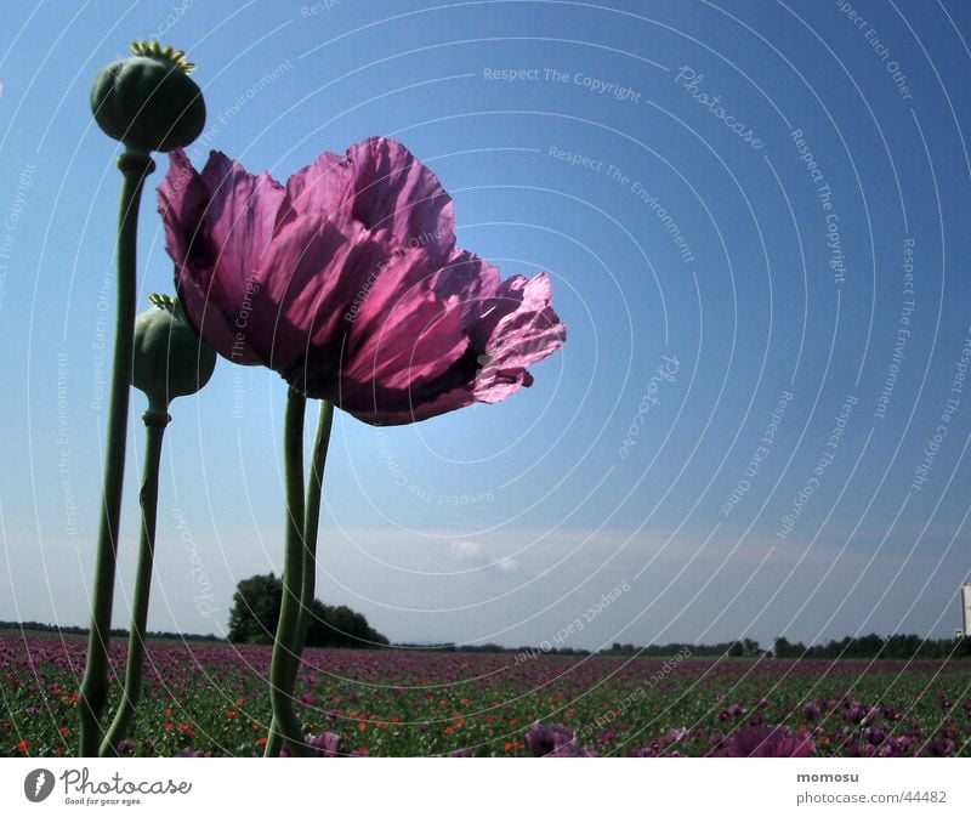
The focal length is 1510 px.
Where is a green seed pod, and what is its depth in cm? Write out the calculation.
Pixel: (149, 100)
Opposite edges: (97, 74), (204, 126)
Apparent size = sqrt((204 - 97)^2 + (126 - 74)^2) = 119 px
Actual size ≈ 3.1 cm
Depth = focal length * actual size / apparent size = 1510 * 3.1 / 119 = 39.3 cm
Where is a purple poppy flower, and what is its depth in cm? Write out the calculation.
Pixel: (352, 283)
Opposite edges: (159, 203), (538, 359)
Apparent size = sqrt((538 - 159)^2 + (359 - 203)^2) = 410 px
Actual size ≈ 10.6 cm
Depth = focal length * actual size / apparent size = 1510 * 10.6 / 410 = 39.0 cm
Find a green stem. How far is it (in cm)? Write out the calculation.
Pixel: (113, 447)
Opposite edges: (89, 753), (137, 155)
Apparent size = sqrt((137 - 89)^2 + (753 - 155)^2) = 600 px
Actual size ≈ 14.7 cm
Depth = focal length * actual size / apparent size = 1510 * 14.7 / 600 = 37.0 cm
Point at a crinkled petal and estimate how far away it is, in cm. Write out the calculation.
Pixel: (217, 245)
Opposite edges: (210, 155), (232, 359)
Apparent size = sqrt((232 - 210)^2 + (359 - 155)^2) = 205 px
Actual size ≈ 5.1 cm
Depth = focal length * actual size / apparent size = 1510 * 5.1 / 205 = 37.6 cm
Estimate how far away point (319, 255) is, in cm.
38.3
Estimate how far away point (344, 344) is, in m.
0.395
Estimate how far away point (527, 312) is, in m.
0.411
